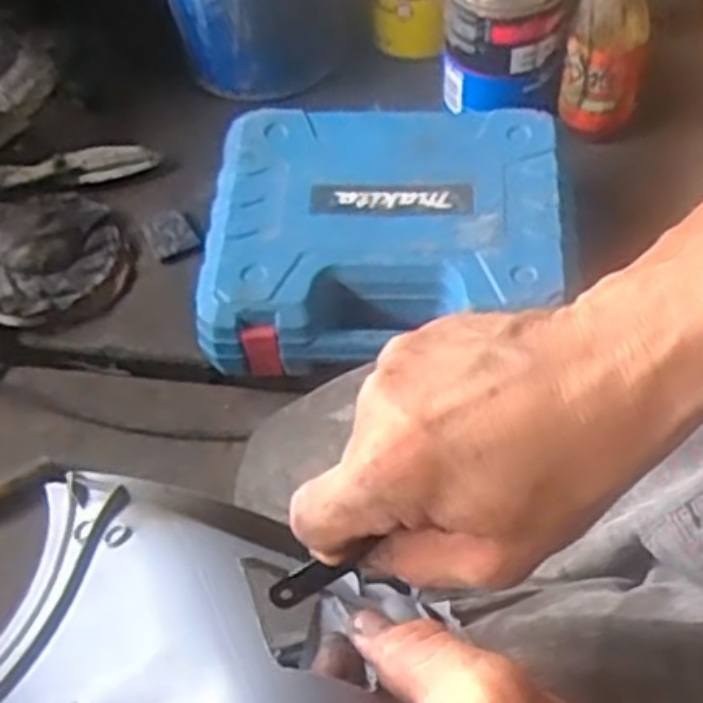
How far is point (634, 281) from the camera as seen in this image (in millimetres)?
288

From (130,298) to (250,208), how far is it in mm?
136

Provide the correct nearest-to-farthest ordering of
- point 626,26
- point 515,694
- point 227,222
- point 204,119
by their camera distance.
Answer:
point 515,694 → point 227,222 → point 626,26 → point 204,119

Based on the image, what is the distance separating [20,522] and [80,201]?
31.9cm

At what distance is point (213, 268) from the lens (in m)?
0.732

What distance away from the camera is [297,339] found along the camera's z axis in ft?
2.306

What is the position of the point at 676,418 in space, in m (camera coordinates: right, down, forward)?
(0.094, 0.020, 0.270)

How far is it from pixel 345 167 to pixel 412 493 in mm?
553

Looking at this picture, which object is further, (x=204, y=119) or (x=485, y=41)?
(x=204, y=119)

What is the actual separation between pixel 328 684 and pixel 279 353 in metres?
0.469

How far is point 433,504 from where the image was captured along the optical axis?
0.859ft

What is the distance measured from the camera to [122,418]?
2.429 ft

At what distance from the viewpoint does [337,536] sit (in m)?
0.282

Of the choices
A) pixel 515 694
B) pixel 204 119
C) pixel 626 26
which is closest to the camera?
pixel 515 694

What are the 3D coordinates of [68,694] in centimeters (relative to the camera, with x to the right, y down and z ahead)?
(-8.9, 10.8, 28.1)

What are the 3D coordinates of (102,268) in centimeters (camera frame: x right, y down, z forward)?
(-20.8, -6.3, 82.0)

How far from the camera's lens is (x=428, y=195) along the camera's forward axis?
0.760 meters

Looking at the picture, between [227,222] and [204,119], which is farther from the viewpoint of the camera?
[204,119]

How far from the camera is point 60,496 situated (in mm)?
359

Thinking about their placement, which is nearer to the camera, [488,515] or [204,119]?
[488,515]

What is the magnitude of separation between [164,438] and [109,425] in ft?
0.150

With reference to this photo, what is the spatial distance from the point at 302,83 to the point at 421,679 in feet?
2.548

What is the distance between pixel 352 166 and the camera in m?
0.785
